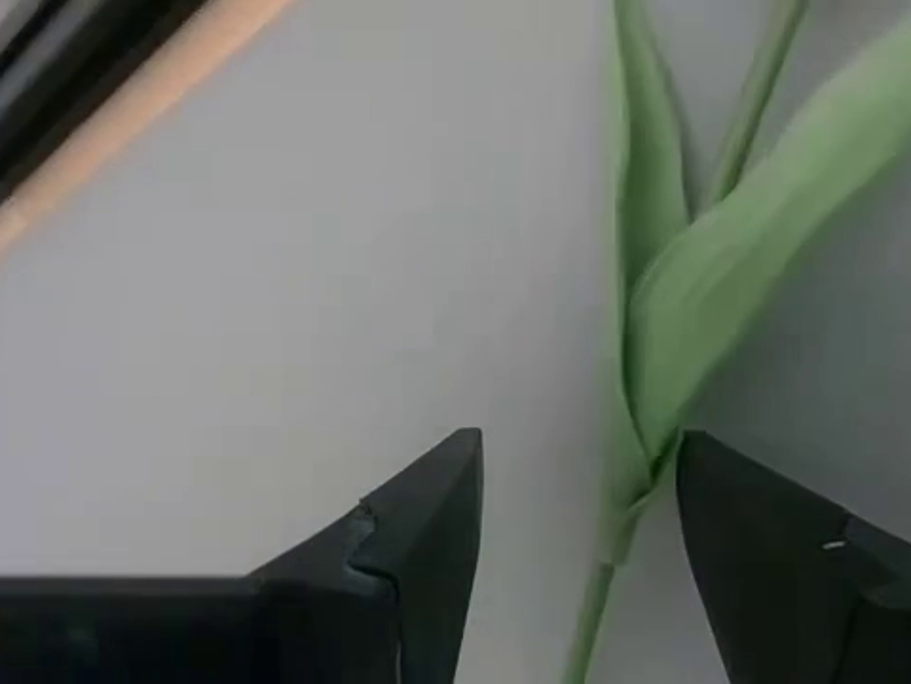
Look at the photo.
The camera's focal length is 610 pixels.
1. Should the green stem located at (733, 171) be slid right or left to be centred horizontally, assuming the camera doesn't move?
left
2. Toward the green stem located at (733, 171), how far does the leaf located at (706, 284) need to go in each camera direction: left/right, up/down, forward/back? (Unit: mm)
4 right, 19 up, 2 back
